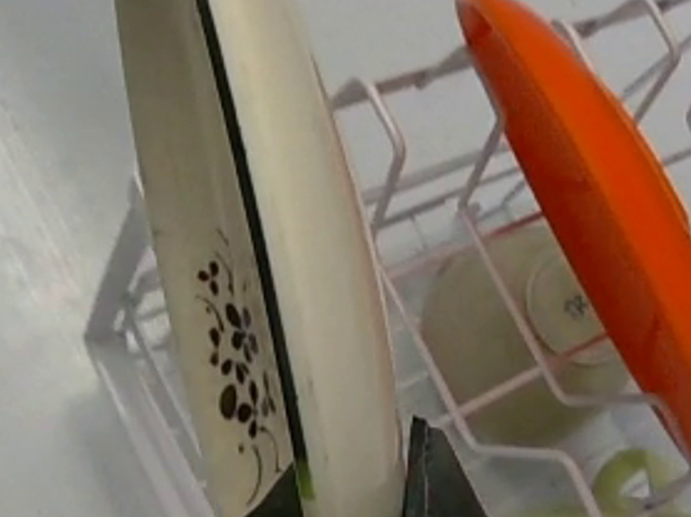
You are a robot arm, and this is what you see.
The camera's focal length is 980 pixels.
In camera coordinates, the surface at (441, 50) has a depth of 0.62 m.
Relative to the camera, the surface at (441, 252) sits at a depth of 0.57 m.
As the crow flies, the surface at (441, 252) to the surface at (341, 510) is 0.47 m.
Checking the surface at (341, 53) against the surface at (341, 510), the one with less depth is the surface at (341, 510).
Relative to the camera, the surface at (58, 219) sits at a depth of 0.51 m.
